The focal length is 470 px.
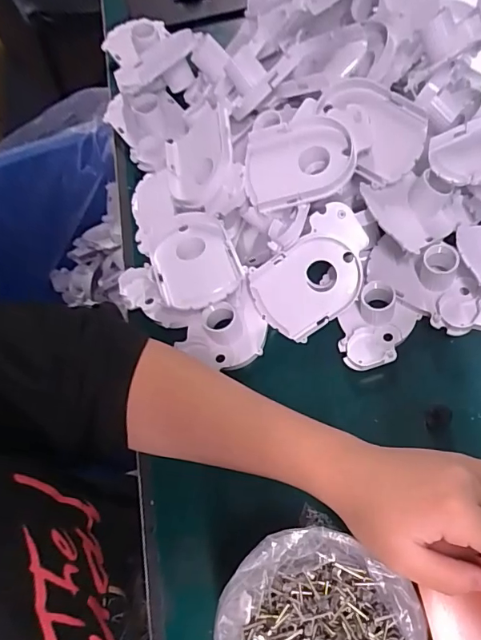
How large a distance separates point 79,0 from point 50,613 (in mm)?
1158

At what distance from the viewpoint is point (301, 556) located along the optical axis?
0.786ft

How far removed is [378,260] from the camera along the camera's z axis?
1.272 ft

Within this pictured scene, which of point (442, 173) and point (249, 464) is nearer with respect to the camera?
point (249, 464)

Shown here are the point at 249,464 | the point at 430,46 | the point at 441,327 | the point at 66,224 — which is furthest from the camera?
the point at 66,224

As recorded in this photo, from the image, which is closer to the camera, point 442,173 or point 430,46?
point 442,173

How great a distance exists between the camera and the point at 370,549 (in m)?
0.22

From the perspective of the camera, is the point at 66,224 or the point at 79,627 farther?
the point at 66,224

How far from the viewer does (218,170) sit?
0.41 m

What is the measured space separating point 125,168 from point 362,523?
0.41 metres

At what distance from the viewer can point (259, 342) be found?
0.39m

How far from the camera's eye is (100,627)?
22.8 centimetres

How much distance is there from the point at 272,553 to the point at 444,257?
0.842 feet

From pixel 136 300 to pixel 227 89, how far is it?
21.2 cm

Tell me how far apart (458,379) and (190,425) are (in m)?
0.21

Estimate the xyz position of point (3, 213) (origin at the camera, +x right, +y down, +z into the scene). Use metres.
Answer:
(-0.306, -0.122, 0.790)

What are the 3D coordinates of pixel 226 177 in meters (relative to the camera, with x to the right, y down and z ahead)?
(0.001, -0.101, 0.410)

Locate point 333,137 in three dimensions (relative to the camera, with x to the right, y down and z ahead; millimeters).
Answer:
(80, -127, 380)

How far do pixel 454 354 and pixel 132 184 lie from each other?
1.122 ft

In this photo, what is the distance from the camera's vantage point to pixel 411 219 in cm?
37.0

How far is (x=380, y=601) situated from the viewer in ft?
0.72

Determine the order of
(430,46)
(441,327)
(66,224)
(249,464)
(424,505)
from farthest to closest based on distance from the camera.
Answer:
(66,224) → (430,46) → (441,327) → (249,464) → (424,505)

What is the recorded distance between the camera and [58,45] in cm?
119.2
